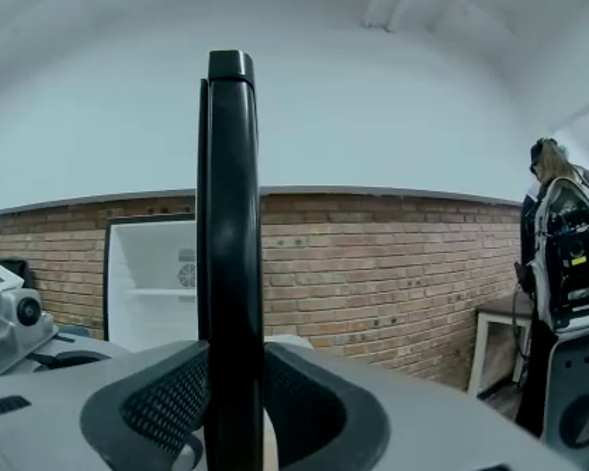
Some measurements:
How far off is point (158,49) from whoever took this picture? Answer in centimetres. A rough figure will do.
Somewhere near 91 cm.
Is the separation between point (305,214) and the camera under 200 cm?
yes
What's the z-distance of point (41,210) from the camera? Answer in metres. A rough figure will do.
The camera is 0.71 m from point (41,210).
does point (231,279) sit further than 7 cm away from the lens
yes
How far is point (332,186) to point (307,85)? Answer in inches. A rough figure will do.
It comes to 24 in.
